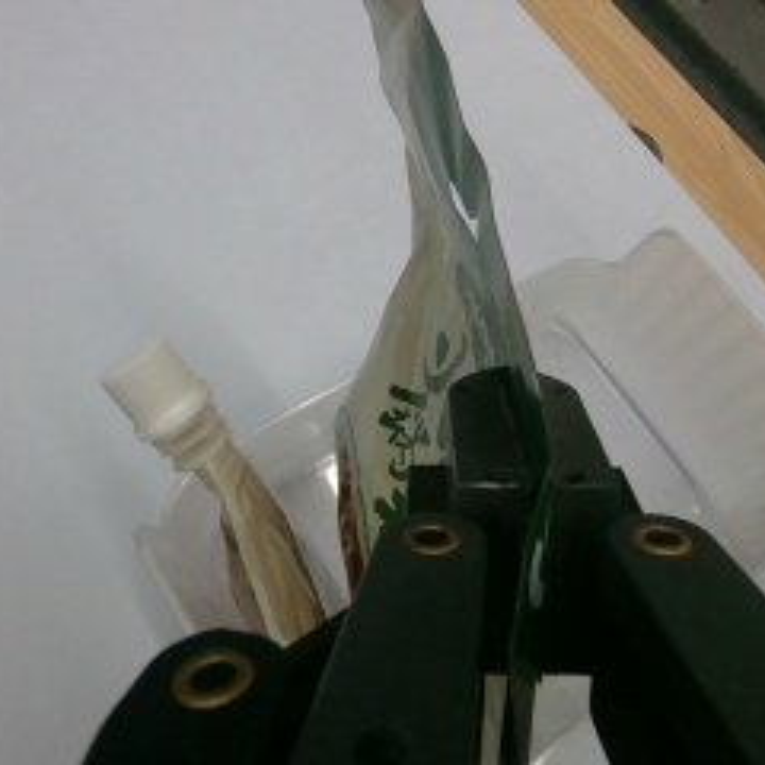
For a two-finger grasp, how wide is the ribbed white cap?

0.016 m

